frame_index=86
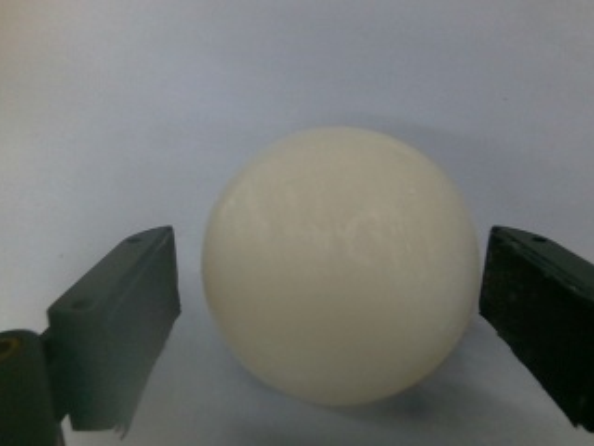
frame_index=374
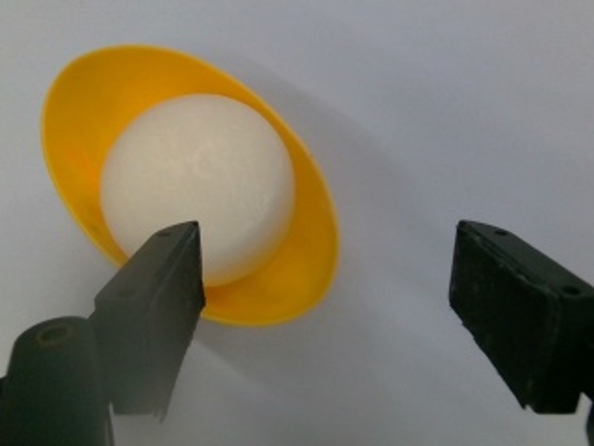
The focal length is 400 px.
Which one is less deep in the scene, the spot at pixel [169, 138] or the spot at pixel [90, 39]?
The spot at pixel [169, 138]

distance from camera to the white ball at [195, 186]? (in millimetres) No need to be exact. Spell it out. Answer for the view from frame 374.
One hundred twenty-seven millimetres

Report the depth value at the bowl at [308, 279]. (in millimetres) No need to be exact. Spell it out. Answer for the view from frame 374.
One hundred forty-five millimetres

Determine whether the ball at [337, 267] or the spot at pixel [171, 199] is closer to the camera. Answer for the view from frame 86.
The ball at [337, 267]

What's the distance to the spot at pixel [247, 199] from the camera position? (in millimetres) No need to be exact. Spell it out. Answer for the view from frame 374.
One hundred twenty-eight millimetres

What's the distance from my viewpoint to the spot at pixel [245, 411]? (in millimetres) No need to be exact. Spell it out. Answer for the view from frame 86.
One hundred twenty millimetres

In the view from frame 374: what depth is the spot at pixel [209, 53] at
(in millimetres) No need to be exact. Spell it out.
Two hundred sixteen millimetres

